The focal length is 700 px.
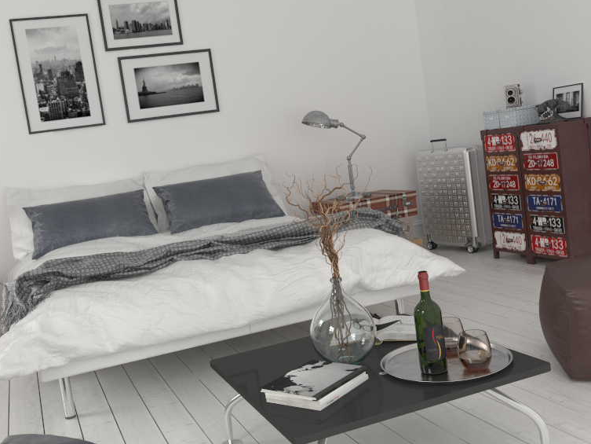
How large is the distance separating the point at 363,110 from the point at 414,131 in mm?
524

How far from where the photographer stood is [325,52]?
5.73 meters

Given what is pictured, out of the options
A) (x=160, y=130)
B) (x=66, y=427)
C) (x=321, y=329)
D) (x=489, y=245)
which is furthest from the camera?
(x=489, y=245)

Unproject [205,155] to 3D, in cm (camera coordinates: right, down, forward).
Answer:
(-70, -52, 539)

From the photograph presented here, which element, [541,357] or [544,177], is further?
[544,177]

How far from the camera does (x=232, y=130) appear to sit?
546cm

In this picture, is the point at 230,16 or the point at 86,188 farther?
the point at 230,16

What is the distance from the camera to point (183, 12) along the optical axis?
5266 millimetres

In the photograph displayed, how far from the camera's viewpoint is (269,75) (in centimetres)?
556

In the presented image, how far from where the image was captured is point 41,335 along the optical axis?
2769mm

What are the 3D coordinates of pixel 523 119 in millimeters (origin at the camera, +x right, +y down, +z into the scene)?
(1528, -690, 4752)

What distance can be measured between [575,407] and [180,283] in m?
1.65

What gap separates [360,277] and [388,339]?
858 millimetres

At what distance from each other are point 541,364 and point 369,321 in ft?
1.68

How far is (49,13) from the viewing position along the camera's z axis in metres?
4.90

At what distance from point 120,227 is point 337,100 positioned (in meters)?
2.23

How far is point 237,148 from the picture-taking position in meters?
5.49

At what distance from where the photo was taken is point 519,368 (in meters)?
2.04

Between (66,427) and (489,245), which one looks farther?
(489,245)

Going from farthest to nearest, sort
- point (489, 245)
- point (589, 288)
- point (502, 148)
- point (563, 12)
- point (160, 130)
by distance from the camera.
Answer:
point (489, 245) → point (160, 130) → point (502, 148) → point (563, 12) → point (589, 288)

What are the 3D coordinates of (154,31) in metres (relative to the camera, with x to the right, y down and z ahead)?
(-1.06, -1.44, 5.18)

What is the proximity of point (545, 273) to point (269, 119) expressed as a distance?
303cm

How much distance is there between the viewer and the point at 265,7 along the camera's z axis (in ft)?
18.1
